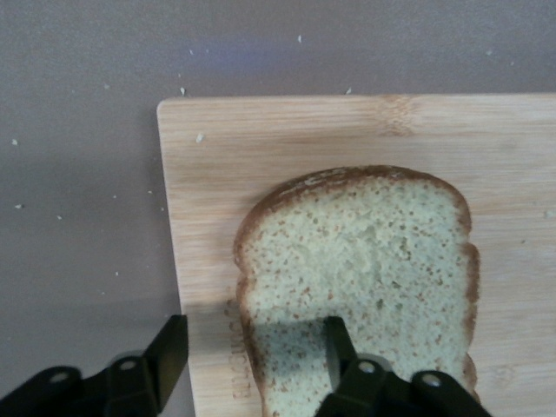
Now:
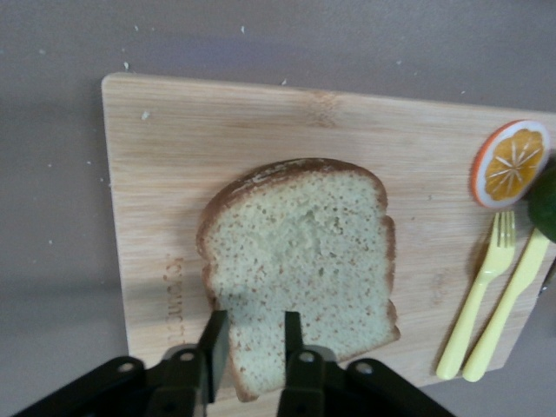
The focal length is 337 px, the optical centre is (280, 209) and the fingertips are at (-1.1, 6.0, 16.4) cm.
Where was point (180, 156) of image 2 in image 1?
[237, 179]
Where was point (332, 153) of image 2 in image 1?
[410, 165]
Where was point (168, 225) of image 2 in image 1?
[227, 255]
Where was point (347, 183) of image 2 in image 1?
[420, 196]
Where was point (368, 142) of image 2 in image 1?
[456, 150]
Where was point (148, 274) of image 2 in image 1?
[209, 308]
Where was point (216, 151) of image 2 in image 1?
[276, 171]
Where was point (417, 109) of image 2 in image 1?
[519, 105]
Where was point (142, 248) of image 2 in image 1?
[201, 280]
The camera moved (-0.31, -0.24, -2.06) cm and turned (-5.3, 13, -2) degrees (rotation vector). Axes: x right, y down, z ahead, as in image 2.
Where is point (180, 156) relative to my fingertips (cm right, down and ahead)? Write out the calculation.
Match in image 1: (237, 179)
Lens distortion: small
With the camera's turn undone = (237, 179) rotated by (5.3, -13, 2) degrees = (156, 141)
Parallax in x = 156 − 180 = -24 px
Pixels from centre = 156 − 280 = -124 px
Depth = (focal length × move right − pixels from centre × move ahead) / parallax = (337 × (-0.31) − (-124) × (-2.06)) / (-24) = (-104.47 − 255.44) / (-24) = -359.91 / (-24) = 15.0 cm
Right of the camera = (x − centre x) × depth / focal length = (180 − 280) × 15.0 / 337 = -4.5 cm
Down from the camera = (y − centre y) × depth / focal length = (156 − 209) × 15.0 / 337 = -2.4 cm
Offset = (right, down, depth) − fingertips = (-4.5, -2.4, 15.0) − (-1.1, 6.0, 16.4) = (-3.4, -8.4, -1.4) cm
Would closing now pinch that exact spot? no
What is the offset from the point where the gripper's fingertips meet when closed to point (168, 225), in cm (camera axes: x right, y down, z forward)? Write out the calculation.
Match in image 1: (227, 255)
Lens distortion: small
With the camera's turn undone = (227, 255) rotated by (5.3, -13, 2) degrees = (144, 222)
Parallax in x = 144 − 168 = -24 px
Pixels from centre = 144 − 280 = -136 px
Depth = (focal length × move right − pixels from centre × move ahead) / parallax = (337 × (-0.31) − (-136) × (-2.06)) / (-24) = (-104.47 − 280.16) / (-24) = -384.63 / (-24) = 16.0 cm
Right of the camera = (x − centre x) × depth / focal length = (168 − 280) × 16.0 / 337 = -5.3 cm
Down from the camera = (y − centre y) × depth / focal length = (225 − 209) × 16.0 / 337 = 0.8 cm
Offset = (right, down, depth) − fingertips = (-5.3, 0.8, 16.0) − (-1.1, 6.0, 16.4) = (-4.2, -5.2, -0.4) cm
Would closing now pinch that exact spot? no
